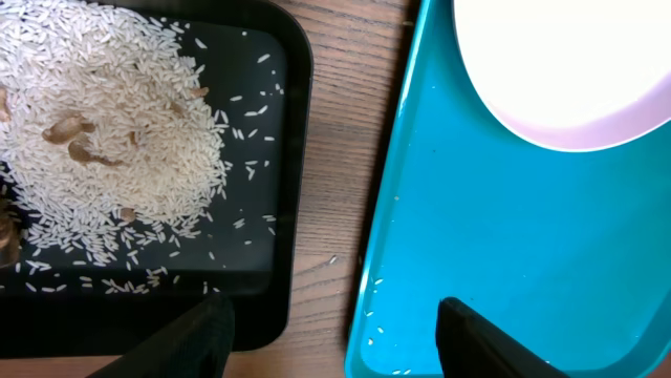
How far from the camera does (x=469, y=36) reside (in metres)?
0.182

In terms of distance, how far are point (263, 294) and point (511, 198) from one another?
0.184 metres

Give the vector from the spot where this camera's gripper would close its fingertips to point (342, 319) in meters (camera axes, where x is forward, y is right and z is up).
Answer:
(0.163, 0.005, -0.065)

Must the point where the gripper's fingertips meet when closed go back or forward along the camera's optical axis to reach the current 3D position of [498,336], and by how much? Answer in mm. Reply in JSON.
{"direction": "back", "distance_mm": 26}

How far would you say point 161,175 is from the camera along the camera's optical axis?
7.43 inches

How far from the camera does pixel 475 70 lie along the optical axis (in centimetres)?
18.9

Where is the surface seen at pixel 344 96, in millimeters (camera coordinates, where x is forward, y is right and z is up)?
(195, 4, 54)

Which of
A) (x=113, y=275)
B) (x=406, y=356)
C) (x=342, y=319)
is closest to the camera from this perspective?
(x=113, y=275)

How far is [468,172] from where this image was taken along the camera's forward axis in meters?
0.224

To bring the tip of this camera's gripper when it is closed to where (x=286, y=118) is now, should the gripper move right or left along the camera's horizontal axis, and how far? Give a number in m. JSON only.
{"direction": "left", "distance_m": 0.027}

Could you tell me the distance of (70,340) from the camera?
189 millimetres

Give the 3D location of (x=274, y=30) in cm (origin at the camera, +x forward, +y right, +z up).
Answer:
(17.0, -3.2, 8.0)

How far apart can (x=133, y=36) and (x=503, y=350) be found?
19.4 centimetres

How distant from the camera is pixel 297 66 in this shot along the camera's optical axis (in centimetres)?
17.4

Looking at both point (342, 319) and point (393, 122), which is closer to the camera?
point (393, 122)

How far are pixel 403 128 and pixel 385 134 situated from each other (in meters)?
0.013

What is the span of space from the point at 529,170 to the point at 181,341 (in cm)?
23.5

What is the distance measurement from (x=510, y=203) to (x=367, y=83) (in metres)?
0.133

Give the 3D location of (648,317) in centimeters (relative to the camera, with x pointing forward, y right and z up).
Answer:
(30.9, 28.5, -11.6)

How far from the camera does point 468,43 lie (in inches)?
7.19

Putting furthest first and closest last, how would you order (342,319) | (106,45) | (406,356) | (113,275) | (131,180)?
(406,356) > (342,319) > (113,275) > (131,180) > (106,45)

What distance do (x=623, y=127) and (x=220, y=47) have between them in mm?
248

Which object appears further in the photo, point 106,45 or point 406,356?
point 406,356

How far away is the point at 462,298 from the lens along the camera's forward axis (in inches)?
10.45

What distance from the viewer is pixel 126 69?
0.166 m

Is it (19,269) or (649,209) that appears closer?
(19,269)

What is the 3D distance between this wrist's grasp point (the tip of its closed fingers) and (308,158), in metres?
0.123
